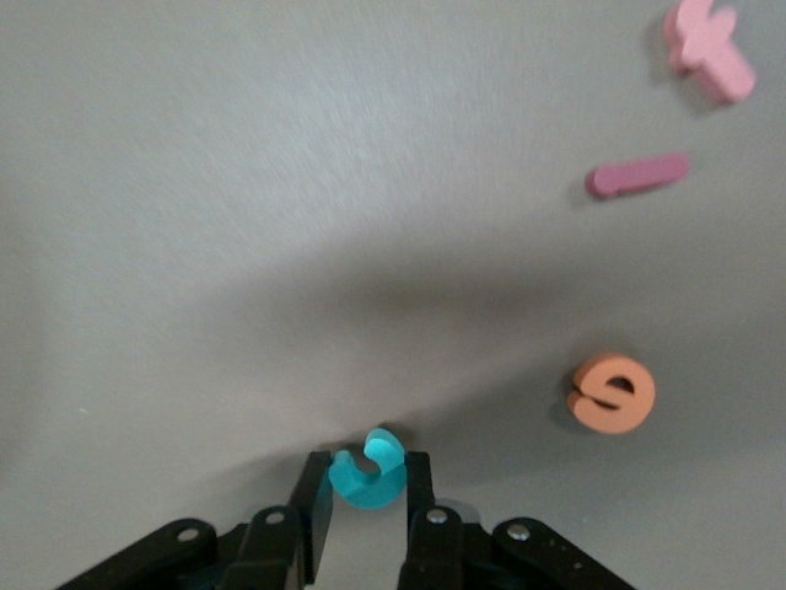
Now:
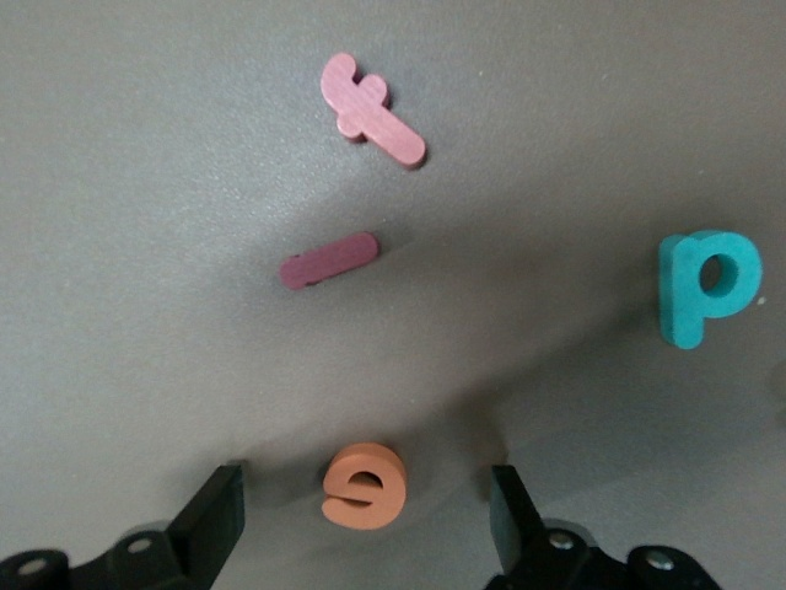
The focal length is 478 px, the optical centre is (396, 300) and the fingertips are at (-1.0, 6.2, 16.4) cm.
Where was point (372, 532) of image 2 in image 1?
[614, 437]
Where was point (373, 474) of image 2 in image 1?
[628, 380]
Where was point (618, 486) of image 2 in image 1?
out of view
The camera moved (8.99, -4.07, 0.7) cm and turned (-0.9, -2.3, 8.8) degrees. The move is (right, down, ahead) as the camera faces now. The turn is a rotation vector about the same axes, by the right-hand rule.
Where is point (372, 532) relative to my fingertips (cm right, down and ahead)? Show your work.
In image 1: (614, 437)
Lens distortion: small
Without the rotation = (614, 437) rotated by (0.9, 2.3, -8.8) degrees = (655, 395)
Disparity in x = 655 − 372 = 283 px
Pixels from centre = 655 − 396 = 259 px
Depth = (focal length × move right − pixels from centre × move ahead) / disparity = (478 × 8.99 − 259 × 0.7) / 283 = (4297.22 − 181.3) / 283 = 4115.92 / 283 = 14.5 cm
Right of the camera = (x − centre x) × depth / focal length = (372 − 396) × 14.5 / 478 = -0.7 cm
Down from the camera = (y − centre y) × depth / focal length = (532 − 300) × 14.5 / 478 = 7.0 cm
Offset = (right, down, depth) − fingertips = (-0.7, 7.0, 14.5) − (-1.0, 6.2, 16.4) = (0.3, 0.8, -1.9) cm
Between the fingers? yes
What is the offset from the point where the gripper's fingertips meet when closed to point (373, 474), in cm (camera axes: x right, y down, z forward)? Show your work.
In image 1: (628, 380)
Lens distortion: small
Without the rotation = (628, 380) rotated by (0.9, 2.3, -8.8) degrees = (661, 335)
Disparity in x = 661 − 373 = 288 px
Pixels from centre = 661 − 396 = 265 px
Depth = (focal length × move right − pixels from centre × move ahead) / disparity = (478 × 8.99 − 265 × 0.7) / 288 = (4297.22 − 185.5) / 288 = 4111.72 / 288 = 14.3 cm
Right of the camera = (x − centre x) × depth / focal length = (373 − 396) × 14.3 / 478 = -0.7 cm
Down from the camera = (y − centre y) × depth / focal length = (474 − 300) × 14.3 / 478 = 5.2 cm
Offset = (right, down, depth) − fingertips = (-0.7, 5.2, 14.3) − (-1.0, 6.2, 16.4) = (0.3, -1.0, -2.1) cm
Between the fingers? maybe
